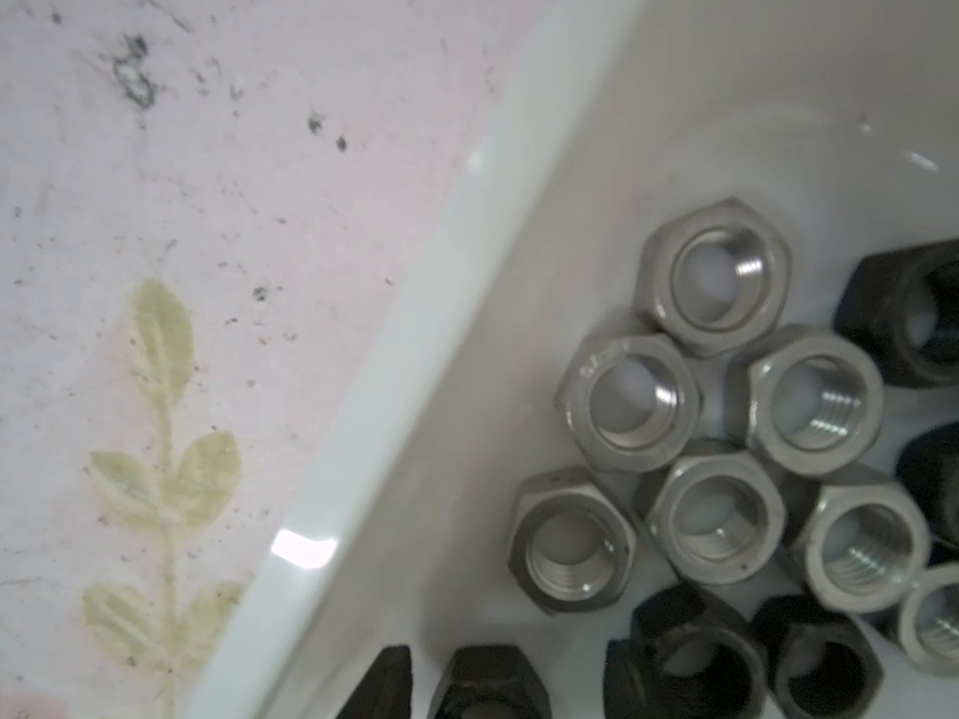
How far apart sideways are the gripper tips and the black nut at pixel <489, 718>, and in what direction? Give it in millimeters. Answer in a sentence.

Measured left/right from the fingertips, the black nut at pixel <489, 718> sits 3 millimetres left.

In the wrist camera image, does the gripper need to move up or down to point straight at the black nut at pixel <489, 718>? Answer in a sentence.

In the gripper's camera frame, the direction toward the black nut at pixel <489, 718> is down.

